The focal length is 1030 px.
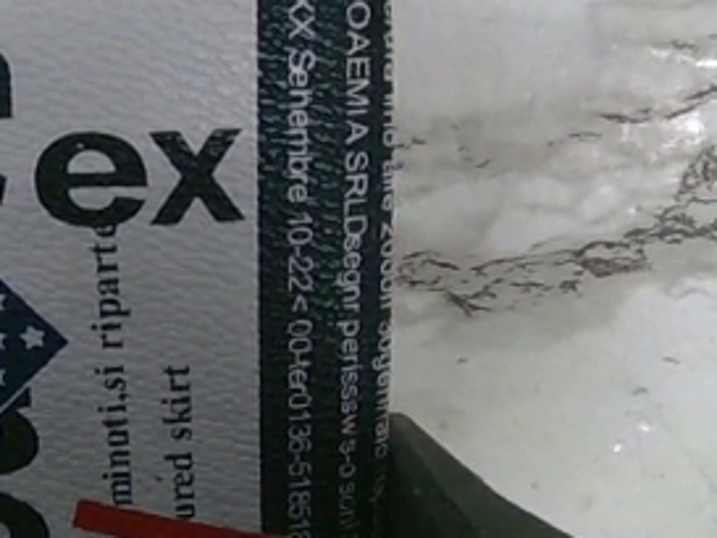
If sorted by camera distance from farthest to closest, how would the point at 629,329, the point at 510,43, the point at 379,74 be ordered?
the point at 629,329 > the point at 510,43 > the point at 379,74

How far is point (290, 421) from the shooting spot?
11.7 centimetres

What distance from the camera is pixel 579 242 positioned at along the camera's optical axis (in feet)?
0.51

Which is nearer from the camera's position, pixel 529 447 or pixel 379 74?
pixel 379 74

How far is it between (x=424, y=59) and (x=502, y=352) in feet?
0.16

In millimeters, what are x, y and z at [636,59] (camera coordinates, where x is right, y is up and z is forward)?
(36, 28, 144)

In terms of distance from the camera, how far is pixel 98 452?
114mm

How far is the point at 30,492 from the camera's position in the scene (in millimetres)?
115

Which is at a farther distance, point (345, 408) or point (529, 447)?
point (529, 447)

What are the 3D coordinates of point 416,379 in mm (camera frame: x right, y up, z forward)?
(9, -17, 162)

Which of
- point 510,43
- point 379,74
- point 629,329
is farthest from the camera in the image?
point 629,329

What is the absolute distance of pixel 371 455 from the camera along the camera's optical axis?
12.1 cm

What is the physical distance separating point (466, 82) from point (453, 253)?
2.5 cm

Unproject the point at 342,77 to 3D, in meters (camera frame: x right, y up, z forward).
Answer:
(-0.002, 0.019, 0.106)

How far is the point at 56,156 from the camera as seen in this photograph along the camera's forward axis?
103mm

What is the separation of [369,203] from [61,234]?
3.3cm

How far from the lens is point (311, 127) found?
10.7 cm

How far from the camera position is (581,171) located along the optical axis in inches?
5.91

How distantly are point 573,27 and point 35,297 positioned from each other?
0.259 ft

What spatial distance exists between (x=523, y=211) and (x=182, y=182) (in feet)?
0.20

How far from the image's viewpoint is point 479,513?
0.343ft

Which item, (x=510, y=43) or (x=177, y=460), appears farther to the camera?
(x=510, y=43)
